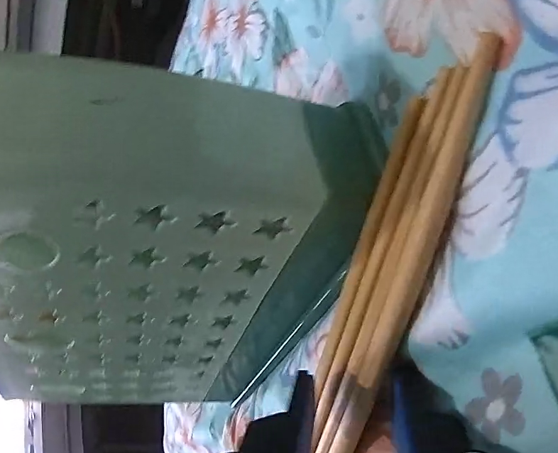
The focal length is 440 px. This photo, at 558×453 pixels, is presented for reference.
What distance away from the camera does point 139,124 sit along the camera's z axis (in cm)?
8.6

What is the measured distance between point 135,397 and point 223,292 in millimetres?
94

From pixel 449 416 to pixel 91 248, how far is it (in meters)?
0.08

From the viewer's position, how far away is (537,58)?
0.07 m

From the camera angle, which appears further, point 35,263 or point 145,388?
point 145,388

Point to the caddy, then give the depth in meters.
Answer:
(108, 234), 0.081 meters

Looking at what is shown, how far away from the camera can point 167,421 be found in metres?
0.35

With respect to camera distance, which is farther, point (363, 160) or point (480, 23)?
point (363, 160)

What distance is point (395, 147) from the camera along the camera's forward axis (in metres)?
0.10

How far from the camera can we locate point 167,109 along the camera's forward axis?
91 mm

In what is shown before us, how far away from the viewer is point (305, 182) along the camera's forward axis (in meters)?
0.09

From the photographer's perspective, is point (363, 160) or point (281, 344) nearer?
point (363, 160)

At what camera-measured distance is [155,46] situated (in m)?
0.85

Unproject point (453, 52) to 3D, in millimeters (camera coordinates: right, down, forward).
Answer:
(40, -43, 94)

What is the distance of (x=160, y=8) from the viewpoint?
29.30 inches

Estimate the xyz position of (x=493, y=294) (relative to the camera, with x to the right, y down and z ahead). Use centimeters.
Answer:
(4.0, 1.2, 7.5)

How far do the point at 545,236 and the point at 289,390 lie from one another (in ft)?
0.38

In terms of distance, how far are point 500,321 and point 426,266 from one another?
0.02 metres
